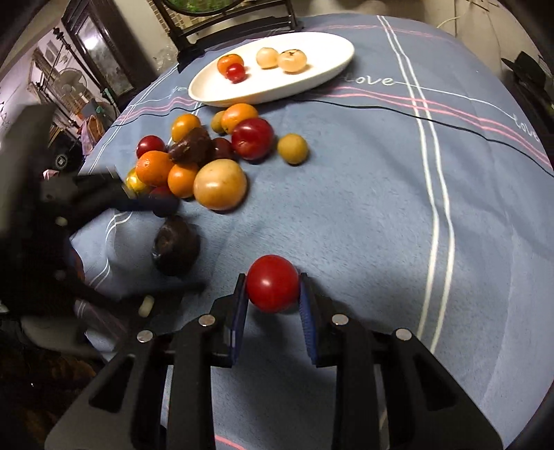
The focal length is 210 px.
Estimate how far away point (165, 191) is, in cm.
18.5
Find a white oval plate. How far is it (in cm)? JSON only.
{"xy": [311, 76], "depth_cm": 17.9}
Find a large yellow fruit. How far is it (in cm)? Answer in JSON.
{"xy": [219, 185], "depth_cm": 15.5}
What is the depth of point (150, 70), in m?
1.10
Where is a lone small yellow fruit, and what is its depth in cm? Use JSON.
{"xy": [293, 148], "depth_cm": 16.3}
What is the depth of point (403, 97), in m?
0.17
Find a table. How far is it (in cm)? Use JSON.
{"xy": [381, 207], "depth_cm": 13.5}
